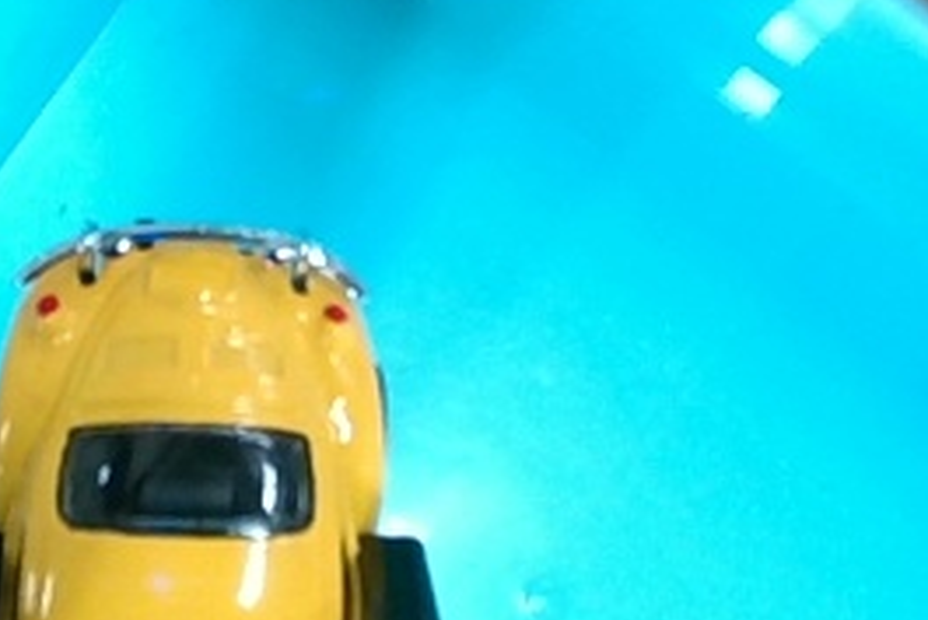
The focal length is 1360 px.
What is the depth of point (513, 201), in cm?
28.7
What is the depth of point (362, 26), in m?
0.29
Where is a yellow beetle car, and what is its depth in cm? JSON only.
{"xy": [183, 439], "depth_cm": 14.3}
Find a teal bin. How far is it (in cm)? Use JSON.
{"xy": [845, 415], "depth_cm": 28.6}
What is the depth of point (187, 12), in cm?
28.8
